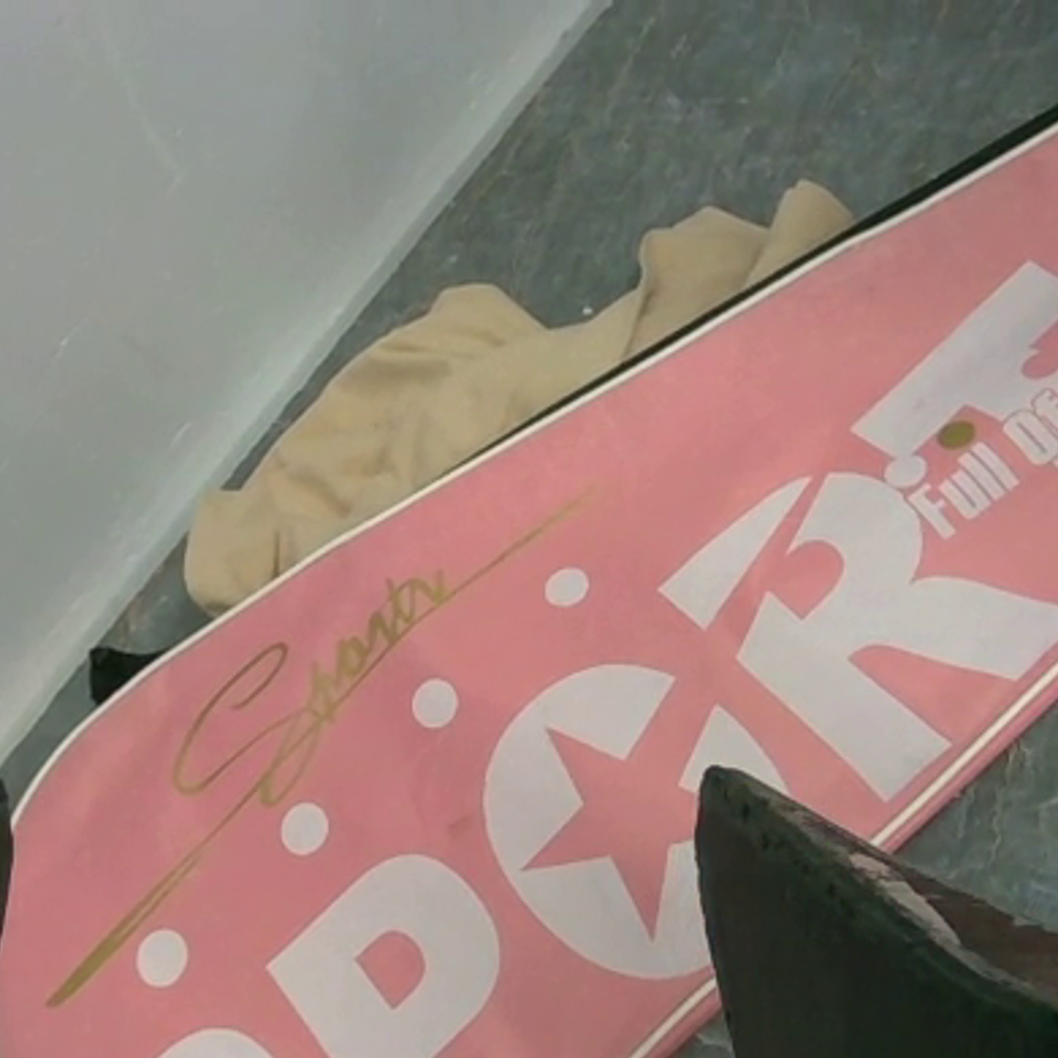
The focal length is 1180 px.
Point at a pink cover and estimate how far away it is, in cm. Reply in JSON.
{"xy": [790, 568], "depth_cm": 39.2}
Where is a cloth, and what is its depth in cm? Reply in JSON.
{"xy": [438, 392], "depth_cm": 50.1}
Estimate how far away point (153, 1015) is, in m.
0.429
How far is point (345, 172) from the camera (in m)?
0.609
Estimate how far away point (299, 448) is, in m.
0.555
